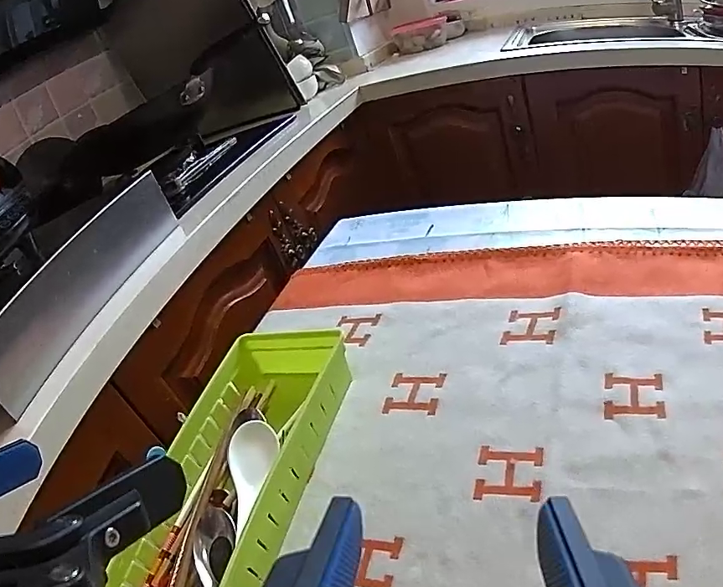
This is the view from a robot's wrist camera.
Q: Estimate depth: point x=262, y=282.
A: Around 31.3 inches.
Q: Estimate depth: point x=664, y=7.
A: Around 40.4 inches.
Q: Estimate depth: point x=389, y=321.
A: Around 19.6 inches.
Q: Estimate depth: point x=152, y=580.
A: Around 12.9 inches.
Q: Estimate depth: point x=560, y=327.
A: Around 16.2 inches.
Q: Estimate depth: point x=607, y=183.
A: Around 39.3 inches.
